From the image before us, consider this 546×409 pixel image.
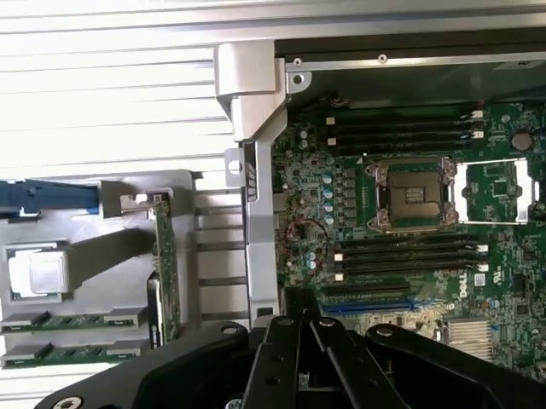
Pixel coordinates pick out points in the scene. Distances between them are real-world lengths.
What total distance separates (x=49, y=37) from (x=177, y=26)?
14.1 cm

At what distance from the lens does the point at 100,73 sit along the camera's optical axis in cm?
36.2

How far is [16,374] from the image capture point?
37.6 cm

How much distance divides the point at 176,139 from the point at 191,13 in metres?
0.135

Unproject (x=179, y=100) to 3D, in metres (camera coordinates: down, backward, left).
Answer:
(-0.117, -0.364, 0.101)

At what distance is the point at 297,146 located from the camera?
34.7cm

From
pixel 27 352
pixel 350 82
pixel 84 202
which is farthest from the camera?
pixel 27 352

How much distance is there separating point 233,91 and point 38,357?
352 mm

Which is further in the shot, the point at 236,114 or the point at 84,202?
the point at 84,202

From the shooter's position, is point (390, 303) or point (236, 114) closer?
point (236, 114)

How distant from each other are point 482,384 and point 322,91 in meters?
0.228

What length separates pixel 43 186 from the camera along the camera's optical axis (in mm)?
251

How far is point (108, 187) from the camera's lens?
0.335m

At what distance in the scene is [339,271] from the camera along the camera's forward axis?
338 mm

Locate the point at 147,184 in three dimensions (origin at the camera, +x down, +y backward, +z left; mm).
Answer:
(-26, -363, 136)

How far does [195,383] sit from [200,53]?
347 millimetres

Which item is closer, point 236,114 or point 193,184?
point 236,114

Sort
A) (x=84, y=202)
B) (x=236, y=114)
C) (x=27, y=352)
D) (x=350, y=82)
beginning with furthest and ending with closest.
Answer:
1. (x=27, y=352)
2. (x=84, y=202)
3. (x=350, y=82)
4. (x=236, y=114)

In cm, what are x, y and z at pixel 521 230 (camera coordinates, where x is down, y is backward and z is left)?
(2.3, -35.1, -26.3)

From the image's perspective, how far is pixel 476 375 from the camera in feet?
0.271

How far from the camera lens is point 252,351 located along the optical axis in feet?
0.330

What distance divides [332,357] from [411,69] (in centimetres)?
18.6

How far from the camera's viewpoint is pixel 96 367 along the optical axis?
1.223ft
